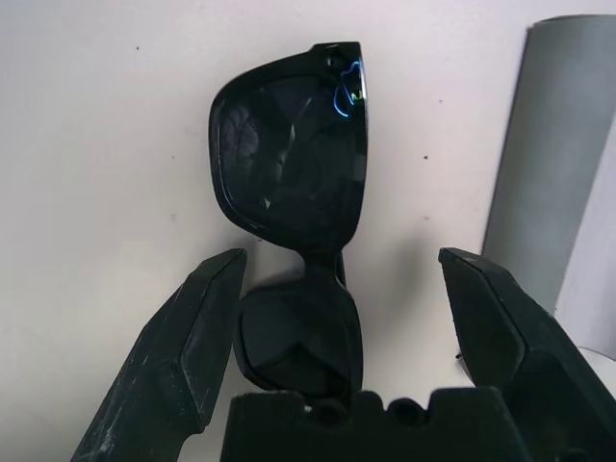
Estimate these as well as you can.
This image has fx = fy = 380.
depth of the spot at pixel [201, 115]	0.13 m
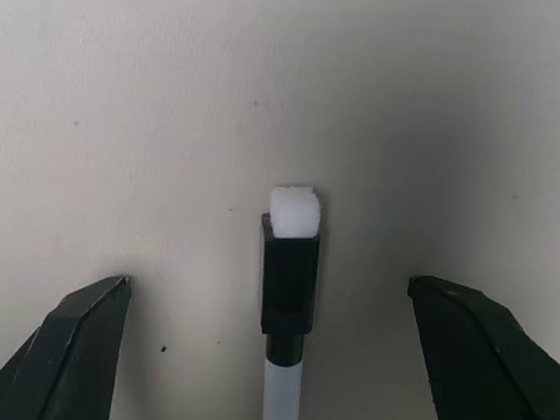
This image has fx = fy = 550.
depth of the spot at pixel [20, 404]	0.07 m
